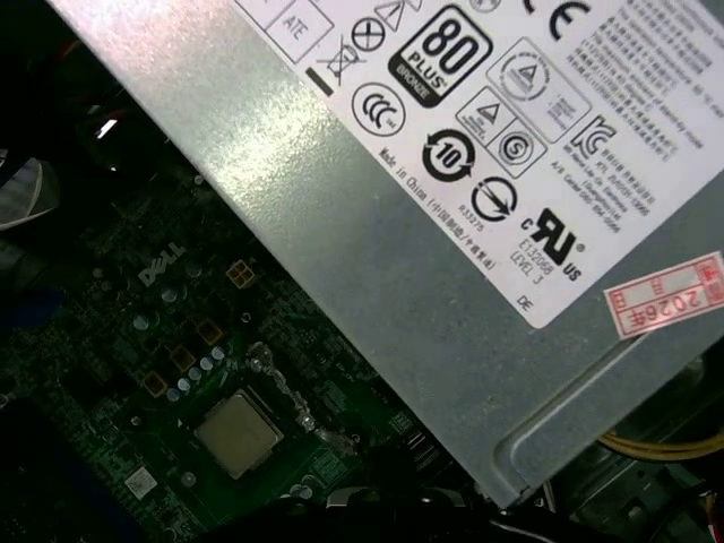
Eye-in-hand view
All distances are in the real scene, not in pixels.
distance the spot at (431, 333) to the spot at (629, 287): 1 inch.
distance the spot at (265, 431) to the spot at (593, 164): 7 inches.
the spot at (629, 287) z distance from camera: 2 inches.
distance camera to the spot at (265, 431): 8 inches.
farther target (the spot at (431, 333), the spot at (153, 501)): The spot at (153, 501).
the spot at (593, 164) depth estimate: 2 inches.
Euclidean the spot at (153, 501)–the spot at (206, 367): 3 inches.
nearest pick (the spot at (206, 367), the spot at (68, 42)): The spot at (68, 42).
